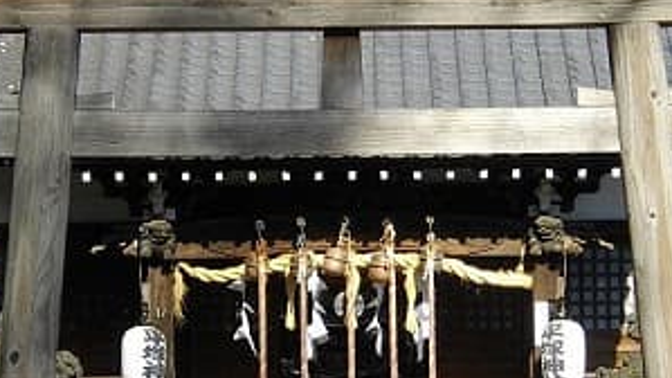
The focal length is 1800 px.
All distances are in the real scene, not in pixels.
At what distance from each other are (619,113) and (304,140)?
5.03 ft

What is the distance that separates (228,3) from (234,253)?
8.31 metres

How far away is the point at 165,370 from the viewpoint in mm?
16440

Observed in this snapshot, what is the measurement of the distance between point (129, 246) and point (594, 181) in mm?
4412

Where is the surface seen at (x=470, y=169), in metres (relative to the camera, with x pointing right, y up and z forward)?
(1.24, 0.18, 16.58)

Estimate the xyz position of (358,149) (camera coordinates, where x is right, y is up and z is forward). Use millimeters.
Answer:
(109, 191, 8729)

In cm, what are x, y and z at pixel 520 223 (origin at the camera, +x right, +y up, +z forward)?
(175, -33, 1705)

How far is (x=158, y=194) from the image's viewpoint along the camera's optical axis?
55.1 feet

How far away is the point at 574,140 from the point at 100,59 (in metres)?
10.2

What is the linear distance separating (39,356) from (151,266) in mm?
8617

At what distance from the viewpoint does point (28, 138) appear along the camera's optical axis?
8471mm

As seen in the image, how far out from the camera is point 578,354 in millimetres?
16248

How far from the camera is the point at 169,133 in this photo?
891cm

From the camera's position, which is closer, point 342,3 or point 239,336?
point 342,3

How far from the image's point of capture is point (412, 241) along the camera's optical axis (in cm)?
1689

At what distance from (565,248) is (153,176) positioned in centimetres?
388

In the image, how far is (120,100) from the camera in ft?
57.4

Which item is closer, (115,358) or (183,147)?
(183,147)

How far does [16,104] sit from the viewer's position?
925 centimetres

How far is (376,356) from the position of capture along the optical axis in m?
19.0

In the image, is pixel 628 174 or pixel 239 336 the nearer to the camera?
pixel 628 174
